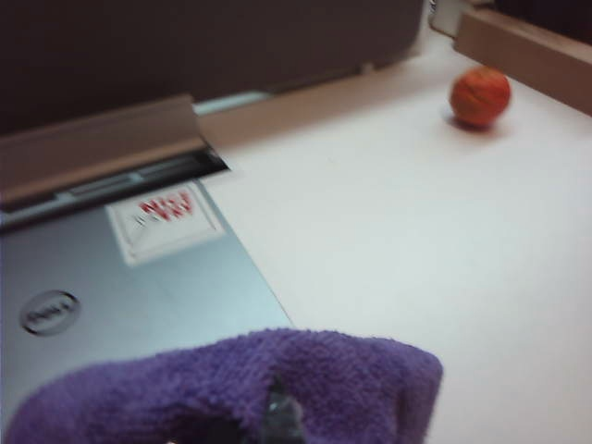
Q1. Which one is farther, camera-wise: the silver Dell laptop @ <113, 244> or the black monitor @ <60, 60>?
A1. the black monitor

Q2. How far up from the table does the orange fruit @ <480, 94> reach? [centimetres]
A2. 7.2 cm

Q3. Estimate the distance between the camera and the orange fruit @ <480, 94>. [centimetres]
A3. 54.8 cm

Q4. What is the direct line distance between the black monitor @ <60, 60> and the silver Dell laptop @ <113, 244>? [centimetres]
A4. 22.3 cm

